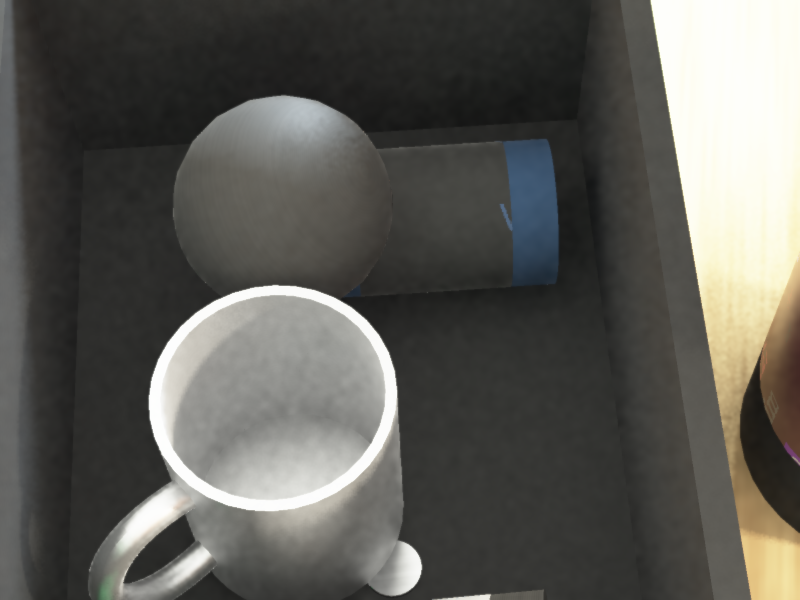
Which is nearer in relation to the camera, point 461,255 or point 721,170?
point 461,255

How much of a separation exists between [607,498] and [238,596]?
123mm

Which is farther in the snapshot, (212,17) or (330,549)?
(212,17)

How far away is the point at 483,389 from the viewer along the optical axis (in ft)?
1.804

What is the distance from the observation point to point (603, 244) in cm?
55.0

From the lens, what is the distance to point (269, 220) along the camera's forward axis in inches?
18.26

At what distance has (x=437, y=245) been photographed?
0.530 meters

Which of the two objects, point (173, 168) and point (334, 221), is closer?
point (334, 221)

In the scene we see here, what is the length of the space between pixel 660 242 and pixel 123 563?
171 mm

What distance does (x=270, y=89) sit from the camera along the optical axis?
573mm

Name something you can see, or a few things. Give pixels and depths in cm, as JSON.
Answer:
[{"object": "coin", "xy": [398, 572], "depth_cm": 51.8}, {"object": "mug", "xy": [269, 434], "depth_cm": 53.7}]

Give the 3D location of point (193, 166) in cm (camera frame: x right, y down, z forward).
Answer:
(-6.0, -3.9, 47.6)

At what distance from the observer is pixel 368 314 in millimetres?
564

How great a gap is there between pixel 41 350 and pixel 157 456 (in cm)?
6.0

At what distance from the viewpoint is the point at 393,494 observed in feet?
1.597

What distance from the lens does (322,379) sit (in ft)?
1.683

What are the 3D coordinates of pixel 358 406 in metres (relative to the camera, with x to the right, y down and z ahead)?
(-0.013, 0.034, 0.516)

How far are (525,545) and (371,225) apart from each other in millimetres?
121
